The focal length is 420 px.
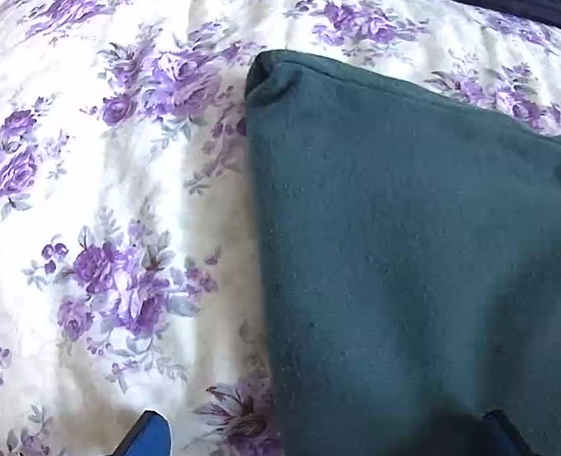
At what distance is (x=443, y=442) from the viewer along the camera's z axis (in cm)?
9.5

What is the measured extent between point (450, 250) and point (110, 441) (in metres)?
0.12

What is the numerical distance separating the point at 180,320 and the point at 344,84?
0.10 metres

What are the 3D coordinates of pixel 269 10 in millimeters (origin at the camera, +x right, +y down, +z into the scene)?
(-8, -113, 193)

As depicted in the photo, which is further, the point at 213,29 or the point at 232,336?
the point at 213,29

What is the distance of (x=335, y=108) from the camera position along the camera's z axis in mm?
138

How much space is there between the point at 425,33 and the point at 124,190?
16.3 cm

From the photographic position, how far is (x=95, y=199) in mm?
141

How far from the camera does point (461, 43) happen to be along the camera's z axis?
188mm

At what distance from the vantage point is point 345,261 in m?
0.12

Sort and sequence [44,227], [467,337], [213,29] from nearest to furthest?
[467,337] → [44,227] → [213,29]

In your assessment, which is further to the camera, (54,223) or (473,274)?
(54,223)

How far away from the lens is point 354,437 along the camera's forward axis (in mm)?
97

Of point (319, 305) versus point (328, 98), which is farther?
point (328, 98)

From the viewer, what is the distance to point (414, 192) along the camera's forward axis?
12.5 cm

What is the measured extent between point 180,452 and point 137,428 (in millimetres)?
23

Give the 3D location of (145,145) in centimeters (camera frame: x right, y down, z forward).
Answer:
(-5.2, -3.3, 15.2)

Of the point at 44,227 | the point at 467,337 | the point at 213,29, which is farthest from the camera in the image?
the point at 213,29

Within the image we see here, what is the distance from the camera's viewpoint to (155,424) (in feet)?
0.32

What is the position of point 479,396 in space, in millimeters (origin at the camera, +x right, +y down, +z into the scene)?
(56, 46, 101)

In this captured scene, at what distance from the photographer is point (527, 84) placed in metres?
0.18

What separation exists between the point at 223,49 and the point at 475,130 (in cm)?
11.4

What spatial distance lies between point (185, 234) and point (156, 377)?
0.156 ft
